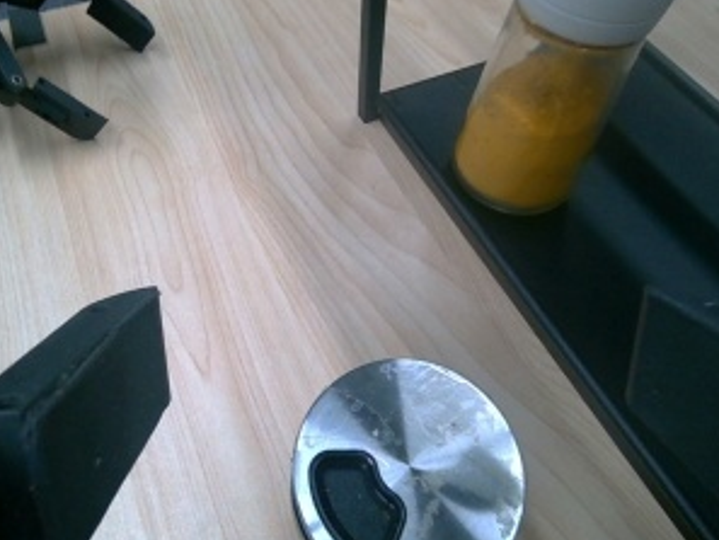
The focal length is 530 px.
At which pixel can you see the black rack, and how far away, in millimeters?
[608, 260], 280 millimeters

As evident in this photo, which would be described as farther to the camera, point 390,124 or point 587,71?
point 390,124

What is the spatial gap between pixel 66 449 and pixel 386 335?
19.9cm

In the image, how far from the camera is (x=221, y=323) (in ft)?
0.821

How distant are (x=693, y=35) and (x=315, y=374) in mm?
400

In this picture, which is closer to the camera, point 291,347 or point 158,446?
point 158,446

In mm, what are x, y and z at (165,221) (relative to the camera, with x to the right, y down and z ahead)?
(-104, -26, 281)

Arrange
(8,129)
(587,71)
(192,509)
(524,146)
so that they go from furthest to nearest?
(8,129)
(524,146)
(587,71)
(192,509)

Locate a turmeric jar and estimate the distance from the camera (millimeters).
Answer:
(545,100), 246 millimeters

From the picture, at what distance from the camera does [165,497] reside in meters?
0.208

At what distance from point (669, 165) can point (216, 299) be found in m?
0.278

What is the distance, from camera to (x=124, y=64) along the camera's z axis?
13.81 inches

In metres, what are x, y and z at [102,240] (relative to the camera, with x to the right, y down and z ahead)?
(-0.135, -0.015, 0.272)

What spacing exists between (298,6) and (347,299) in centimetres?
25.9

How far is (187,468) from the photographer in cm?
21.4

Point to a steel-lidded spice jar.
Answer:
(407, 473)

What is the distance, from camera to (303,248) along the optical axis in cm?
27.7

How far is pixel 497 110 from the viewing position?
10.40 inches

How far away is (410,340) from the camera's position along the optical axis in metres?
0.252

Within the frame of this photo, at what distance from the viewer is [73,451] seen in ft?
0.199
